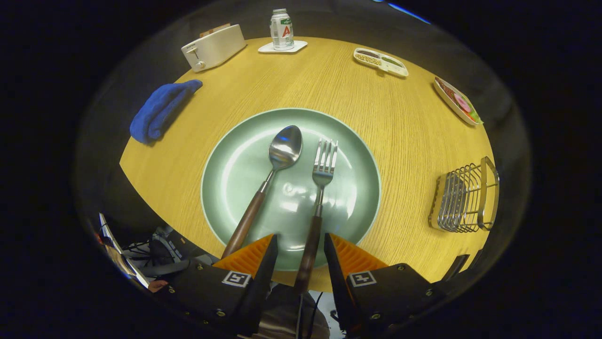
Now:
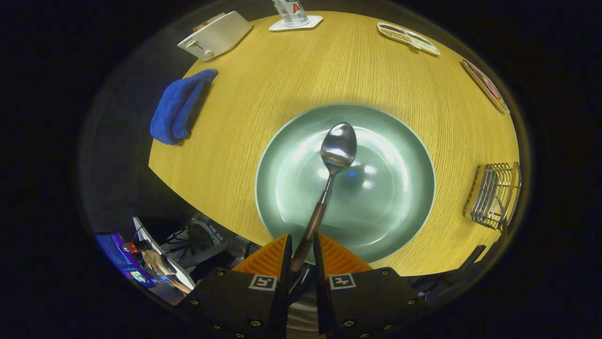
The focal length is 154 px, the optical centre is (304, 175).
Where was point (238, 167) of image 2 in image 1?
[196, 171]
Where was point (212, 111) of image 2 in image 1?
[187, 118]
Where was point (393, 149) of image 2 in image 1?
[343, 158]
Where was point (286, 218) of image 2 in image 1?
[232, 222]
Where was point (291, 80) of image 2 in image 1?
[260, 98]
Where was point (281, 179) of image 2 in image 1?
[232, 182]
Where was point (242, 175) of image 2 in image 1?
[198, 179]
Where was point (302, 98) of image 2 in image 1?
hidden
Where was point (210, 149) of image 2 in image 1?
[176, 153]
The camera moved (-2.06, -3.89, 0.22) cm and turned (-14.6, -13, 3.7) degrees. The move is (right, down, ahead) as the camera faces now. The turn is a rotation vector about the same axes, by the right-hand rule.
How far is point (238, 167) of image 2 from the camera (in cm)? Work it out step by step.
Match in image 1: (196, 171)
Lens distortion: too large to triangulate
Depth ≈ 22.3 cm
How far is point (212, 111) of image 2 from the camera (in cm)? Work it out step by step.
Match in image 1: (187, 118)
Lens distortion: too large to triangulate
Depth ≈ 24.2 cm
